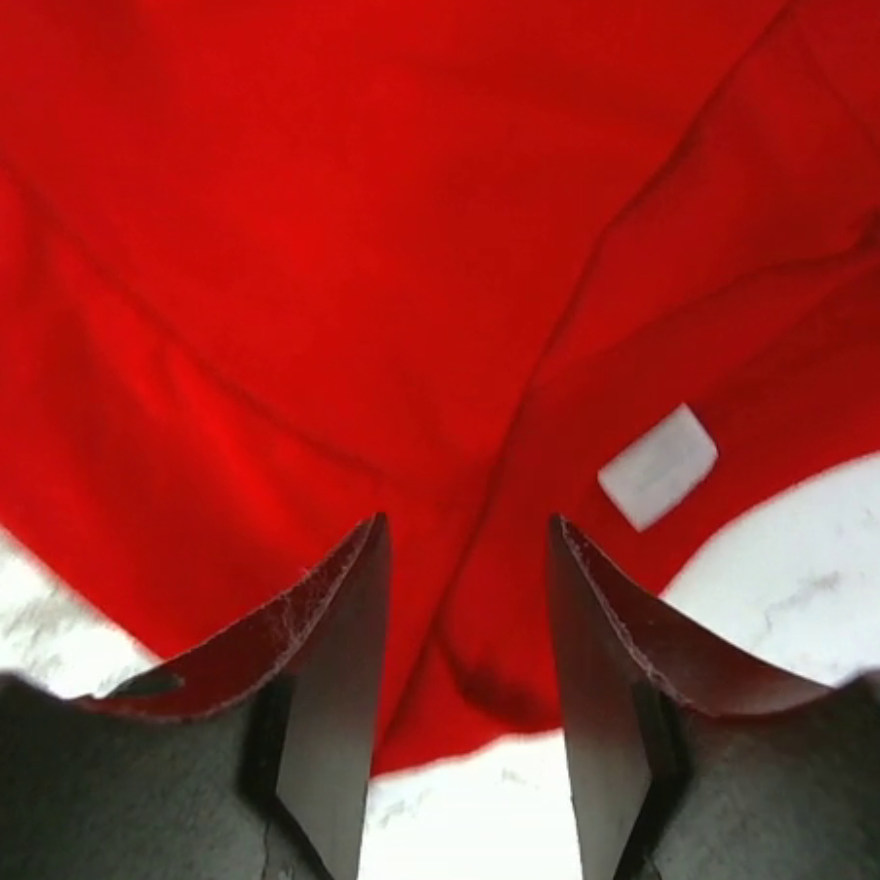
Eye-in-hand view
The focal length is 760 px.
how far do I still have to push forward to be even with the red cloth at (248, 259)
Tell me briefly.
Around 0.051 meters to go.
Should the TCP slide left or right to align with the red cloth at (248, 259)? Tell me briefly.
The red cloth at (248, 259)? left.
